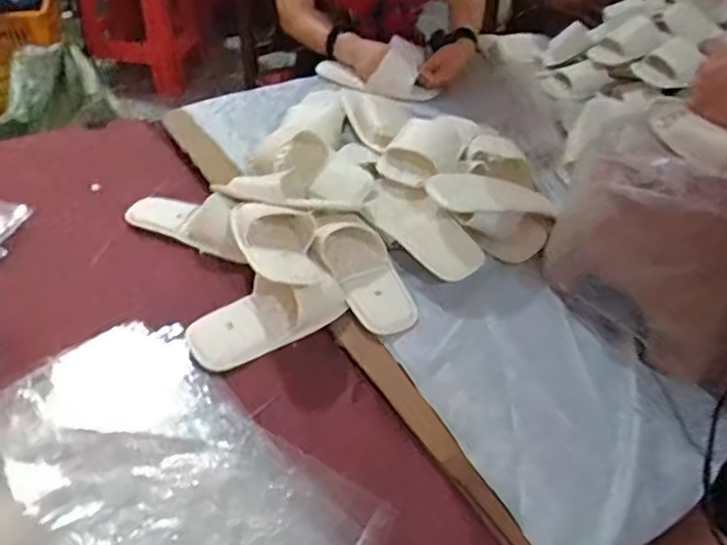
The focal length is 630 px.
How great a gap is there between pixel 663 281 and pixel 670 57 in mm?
526

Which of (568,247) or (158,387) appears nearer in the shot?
(158,387)

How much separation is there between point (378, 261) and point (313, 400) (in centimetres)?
21.1

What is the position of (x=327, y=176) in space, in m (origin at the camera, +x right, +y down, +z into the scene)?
(-0.052, -0.139, 0.904)

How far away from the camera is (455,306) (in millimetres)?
773

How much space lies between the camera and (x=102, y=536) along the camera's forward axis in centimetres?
54.3

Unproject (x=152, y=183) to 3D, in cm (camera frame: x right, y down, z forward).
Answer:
(-30.4, -12.9, 90.5)

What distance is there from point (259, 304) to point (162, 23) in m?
1.543

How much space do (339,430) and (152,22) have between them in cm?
173.8

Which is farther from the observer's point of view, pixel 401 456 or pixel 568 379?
pixel 568 379

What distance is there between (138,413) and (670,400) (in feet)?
1.874

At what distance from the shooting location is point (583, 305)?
76.5 centimetres

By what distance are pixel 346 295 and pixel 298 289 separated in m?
0.073

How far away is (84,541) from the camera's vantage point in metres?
0.537

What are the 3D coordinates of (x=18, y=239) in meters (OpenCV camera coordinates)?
(-0.434, -0.042, 0.791)

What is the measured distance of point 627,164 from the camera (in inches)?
25.60

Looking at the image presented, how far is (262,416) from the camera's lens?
65.2cm

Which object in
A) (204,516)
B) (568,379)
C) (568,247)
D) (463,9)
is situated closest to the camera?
(204,516)

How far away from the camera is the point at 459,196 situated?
81.9 cm

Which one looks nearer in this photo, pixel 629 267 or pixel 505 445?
pixel 505 445

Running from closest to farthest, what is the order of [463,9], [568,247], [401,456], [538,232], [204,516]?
[204,516] → [401,456] → [568,247] → [538,232] → [463,9]

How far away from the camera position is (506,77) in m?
1.189

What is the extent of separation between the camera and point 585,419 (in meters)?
0.668
